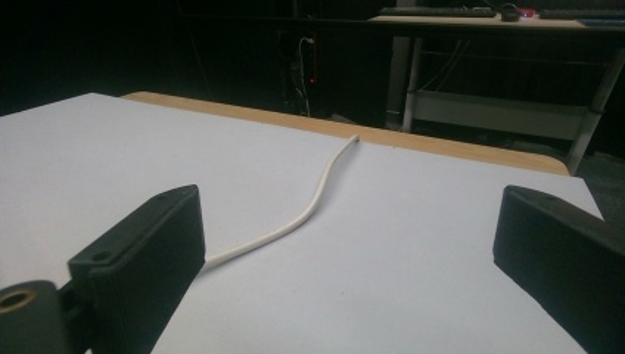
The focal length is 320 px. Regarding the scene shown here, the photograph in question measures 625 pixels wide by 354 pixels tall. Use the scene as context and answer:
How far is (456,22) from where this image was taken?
3.663 feet

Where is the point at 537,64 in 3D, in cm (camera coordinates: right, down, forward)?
(121.1, -60.5, 170.9)

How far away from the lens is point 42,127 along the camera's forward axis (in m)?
0.48

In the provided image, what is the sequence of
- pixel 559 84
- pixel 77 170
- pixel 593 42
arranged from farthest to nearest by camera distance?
pixel 559 84, pixel 593 42, pixel 77 170

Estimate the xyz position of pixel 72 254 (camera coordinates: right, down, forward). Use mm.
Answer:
(-186, 61, 247)

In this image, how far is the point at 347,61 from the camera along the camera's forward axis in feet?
6.58

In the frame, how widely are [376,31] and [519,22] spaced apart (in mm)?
472

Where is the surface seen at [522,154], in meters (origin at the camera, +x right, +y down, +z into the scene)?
(0.287, -0.031, 0.433)

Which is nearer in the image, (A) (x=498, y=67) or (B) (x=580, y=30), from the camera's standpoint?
(B) (x=580, y=30)

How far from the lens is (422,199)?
310 millimetres

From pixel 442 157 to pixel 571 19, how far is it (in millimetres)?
1089

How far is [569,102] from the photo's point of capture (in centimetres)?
170.8

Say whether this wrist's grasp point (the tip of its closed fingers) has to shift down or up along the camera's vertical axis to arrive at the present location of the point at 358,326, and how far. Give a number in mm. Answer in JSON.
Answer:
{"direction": "down", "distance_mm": 84}

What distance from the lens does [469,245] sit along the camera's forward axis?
254mm

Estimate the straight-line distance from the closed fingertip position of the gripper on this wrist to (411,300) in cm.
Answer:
13.5

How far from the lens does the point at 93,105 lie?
0.58 meters

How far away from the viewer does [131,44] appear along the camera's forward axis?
1216 mm

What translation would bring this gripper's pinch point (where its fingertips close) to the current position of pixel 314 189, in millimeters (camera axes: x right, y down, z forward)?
(-6, 7, 215)

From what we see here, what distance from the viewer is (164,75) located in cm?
140.0

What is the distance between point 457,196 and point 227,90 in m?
1.57

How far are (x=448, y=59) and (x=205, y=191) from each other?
1.94 metres

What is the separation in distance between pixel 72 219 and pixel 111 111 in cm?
32.7

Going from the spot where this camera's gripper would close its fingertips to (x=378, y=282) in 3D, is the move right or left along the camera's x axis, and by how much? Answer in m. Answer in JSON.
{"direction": "right", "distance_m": 0.037}

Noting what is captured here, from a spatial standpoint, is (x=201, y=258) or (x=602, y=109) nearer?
(x=201, y=258)

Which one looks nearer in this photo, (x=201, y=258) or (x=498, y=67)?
(x=201, y=258)

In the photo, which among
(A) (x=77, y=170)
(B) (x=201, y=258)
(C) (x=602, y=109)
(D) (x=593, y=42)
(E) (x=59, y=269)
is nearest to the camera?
(B) (x=201, y=258)

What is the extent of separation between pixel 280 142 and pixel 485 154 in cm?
27.8
